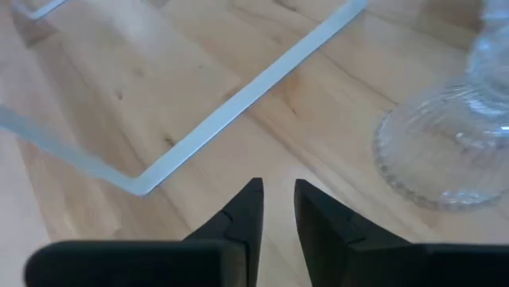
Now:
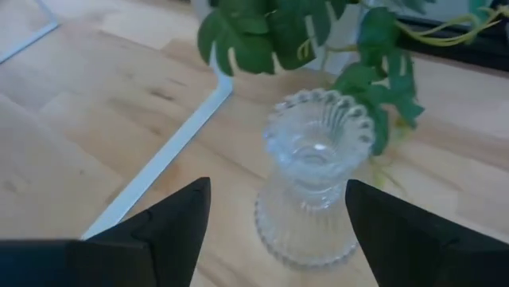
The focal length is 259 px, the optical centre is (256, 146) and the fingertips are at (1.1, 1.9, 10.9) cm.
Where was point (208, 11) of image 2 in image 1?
out of view
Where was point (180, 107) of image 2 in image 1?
[305, 18]
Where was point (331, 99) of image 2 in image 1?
out of view
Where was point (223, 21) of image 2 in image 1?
out of view
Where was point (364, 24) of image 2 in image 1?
out of view
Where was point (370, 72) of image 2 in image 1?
out of view
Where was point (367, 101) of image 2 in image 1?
out of view
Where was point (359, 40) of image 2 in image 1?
out of view
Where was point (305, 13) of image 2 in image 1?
out of view
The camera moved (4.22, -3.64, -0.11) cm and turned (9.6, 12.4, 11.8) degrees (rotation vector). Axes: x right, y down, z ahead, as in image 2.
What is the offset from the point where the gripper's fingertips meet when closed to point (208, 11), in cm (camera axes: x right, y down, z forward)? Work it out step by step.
In image 1: out of view, so can't triangulate
Depth by eye ≈ 16.9 cm
Right of the camera = (x − centre x) × depth ÷ focal length = (208 − 256) × 16.9 ÷ 259 = -3.1 cm
Down from the camera = (y − centre y) × depth ÷ focal length = (11 − 146) × 16.9 ÷ 259 = -8.8 cm
From the fingertips = (right, down, depth) − fingertips = (-3.1, -8.8, 16.9) − (1.1, 1.9, 10.9) = (-4.2, -10.7, 6.0) cm
Is that point where the fingertips would close? no
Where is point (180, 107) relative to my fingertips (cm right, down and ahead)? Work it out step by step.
In image 1: (305, 18)
Lens distortion: small
Corrected for the turn = (305, 18) rotated by (-9.6, -12.4, -11.8) degrees = (226, 68)
Parallax in x = 226 − 180 = 46 px
Pixels from centre = 226 − 256 = -30 px
Depth = (focal length × move right − pixels from centre × move ahead) ÷ parallax = (259 × 4.22 − (-30) × (-0.11)) ÷ 46 = (1092.98 − 3.3) ÷ 46 = 1089.68 ÷ 46 = 23.7 cm
Right of the camera = (x − centre x) × depth ÷ focal length = (180 − 256) × 23.7 ÷ 259 = -7.0 cm
Down from the camera = (y − centre y) × depth ÷ focal length = (107 − 146) × 23.7 ÷ 259 = -3.6 cm
From the fingertips = (right, down, depth) − fingertips = (-7.0, -3.6, 23.7) − (1.1, 1.9, 10.9) = (-8.1, -5.5, 12.8) cm
Is that point where the fingertips would close? no
